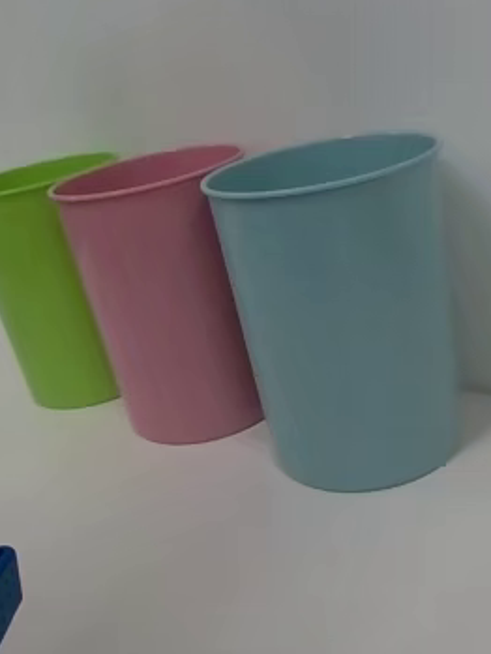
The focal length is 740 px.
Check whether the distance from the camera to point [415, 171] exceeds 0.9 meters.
No.

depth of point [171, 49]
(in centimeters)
Approx. 66.1 centimeters.

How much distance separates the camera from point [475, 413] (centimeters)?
Approx. 58.2 centimeters.

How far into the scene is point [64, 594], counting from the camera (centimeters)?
Approx. 48.3 centimeters.

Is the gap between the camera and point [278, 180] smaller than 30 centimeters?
No.

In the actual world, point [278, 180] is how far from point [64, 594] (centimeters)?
Approx. 33.4 centimeters.

